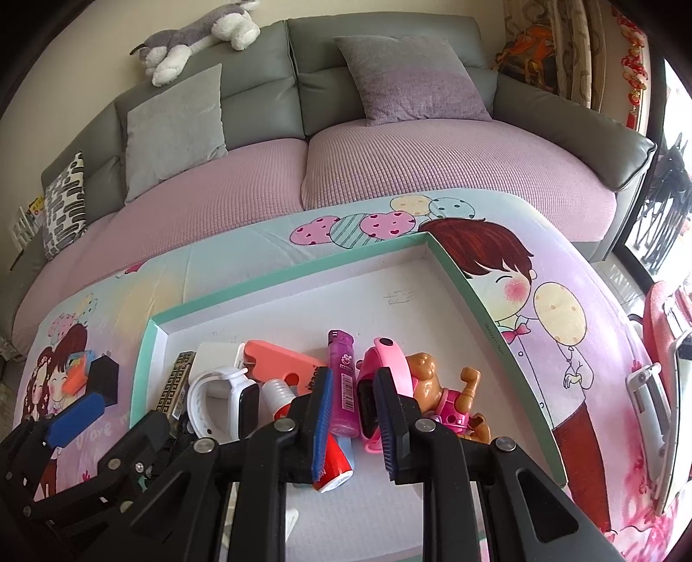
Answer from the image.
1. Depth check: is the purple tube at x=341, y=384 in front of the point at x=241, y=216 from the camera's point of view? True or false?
true
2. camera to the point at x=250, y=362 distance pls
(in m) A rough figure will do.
About 0.18 m.
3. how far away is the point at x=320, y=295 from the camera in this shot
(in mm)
Around 235 mm.
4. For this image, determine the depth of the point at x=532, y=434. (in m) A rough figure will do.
Maybe 0.13 m.
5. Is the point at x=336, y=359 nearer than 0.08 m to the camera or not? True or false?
false
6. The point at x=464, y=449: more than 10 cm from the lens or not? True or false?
false
